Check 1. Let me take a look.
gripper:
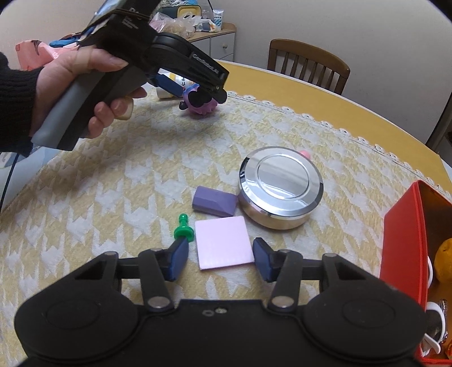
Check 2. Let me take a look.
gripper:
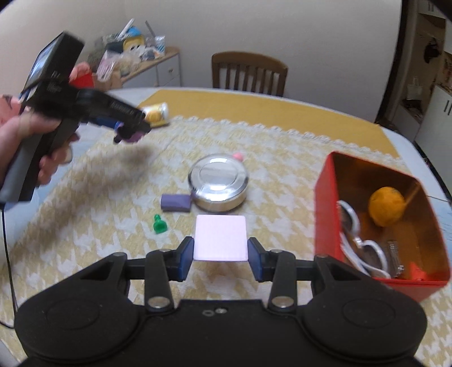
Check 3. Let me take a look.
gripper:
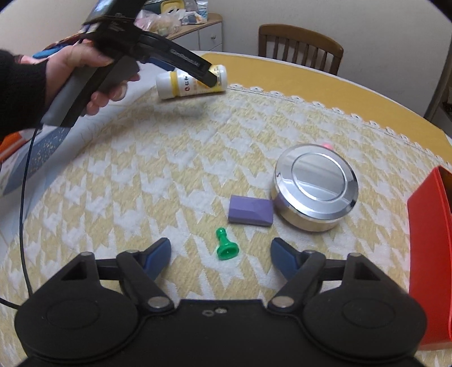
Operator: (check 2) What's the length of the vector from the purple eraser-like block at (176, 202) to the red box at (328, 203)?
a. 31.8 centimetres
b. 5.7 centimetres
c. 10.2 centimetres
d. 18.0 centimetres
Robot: d.
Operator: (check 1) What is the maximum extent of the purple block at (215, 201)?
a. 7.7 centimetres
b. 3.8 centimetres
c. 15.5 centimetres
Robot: b.
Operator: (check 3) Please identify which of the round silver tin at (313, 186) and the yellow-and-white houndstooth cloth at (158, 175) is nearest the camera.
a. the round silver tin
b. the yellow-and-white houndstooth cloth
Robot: a.
